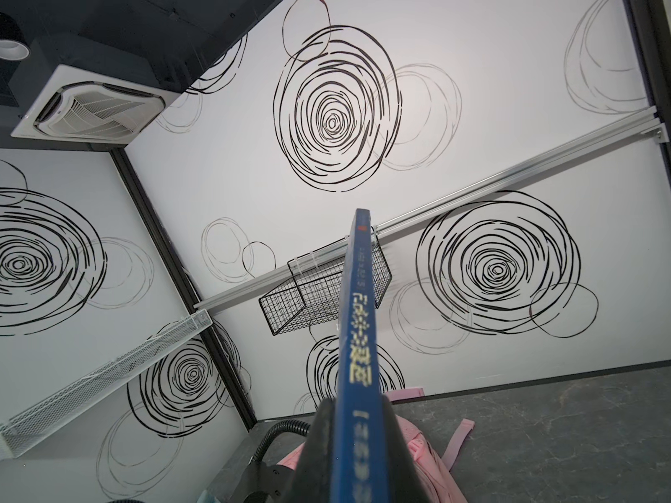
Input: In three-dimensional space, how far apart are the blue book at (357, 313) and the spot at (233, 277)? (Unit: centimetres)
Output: 88.8 centimetres.
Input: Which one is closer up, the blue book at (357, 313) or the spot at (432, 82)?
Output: The blue book at (357, 313).
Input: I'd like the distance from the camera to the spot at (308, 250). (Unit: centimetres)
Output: 77.8 centimetres.
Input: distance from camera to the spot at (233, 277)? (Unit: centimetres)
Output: 91.9 centimetres.
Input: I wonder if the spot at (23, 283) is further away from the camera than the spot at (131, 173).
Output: No.
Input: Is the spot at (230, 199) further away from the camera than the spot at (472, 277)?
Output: Yes.
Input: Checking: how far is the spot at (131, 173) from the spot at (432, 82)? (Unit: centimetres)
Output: 92.8 centimetres.
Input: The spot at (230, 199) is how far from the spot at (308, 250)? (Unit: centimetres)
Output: 27.6 centimetres.
